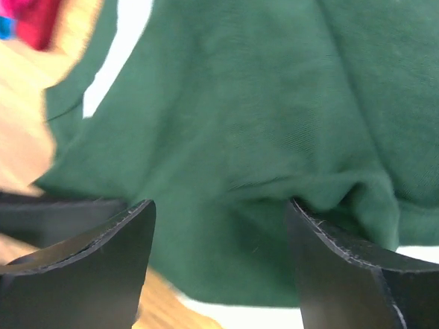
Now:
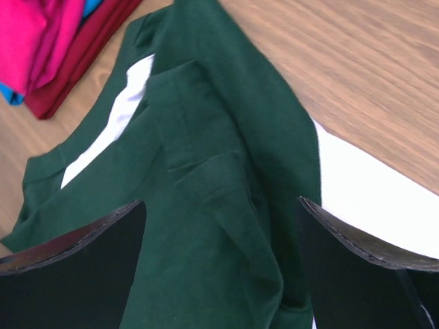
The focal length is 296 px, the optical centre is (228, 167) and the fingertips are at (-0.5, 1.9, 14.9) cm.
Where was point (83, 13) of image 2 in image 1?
out of view
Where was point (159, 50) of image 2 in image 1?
out of view
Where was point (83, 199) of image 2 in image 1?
[115, 125]
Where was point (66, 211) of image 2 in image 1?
[98, 145]
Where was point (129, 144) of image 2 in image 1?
[158, 36]
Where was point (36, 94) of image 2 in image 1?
[24, 15]
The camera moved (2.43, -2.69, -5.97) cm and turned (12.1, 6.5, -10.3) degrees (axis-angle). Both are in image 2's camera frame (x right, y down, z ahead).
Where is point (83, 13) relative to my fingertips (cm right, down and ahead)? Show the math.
In image 1: out of view, so can't triangulate
Depth ~ 26.6 cm
Right of the camera ~ -13.2 cm
Down from the camera ~ -14.0 cm
Offset = (right, down, depth) - fingertips = (-13.2, -14.0, 26.6) - (-0.5, 1.9, 14.9) = (-12.7, -15.9, 11.7) cm
If I closed now, would that point be between the fingertips? no
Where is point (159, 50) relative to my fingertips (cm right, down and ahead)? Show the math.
In image 1: out of view, so can't triangulate
Depth ~ 23.7 cm
Right of the camera ~ -5.6 cm
Down from the camera ~ -9.5 cm
Offset = (right, down, depth) - fingertips = (-5.6, -9.5, 23.7) - (-0.5, 1.9, 14.9) = (-5.1, -11.4, 8.8) cm
If I closed now, would that point be between the fingertips? no
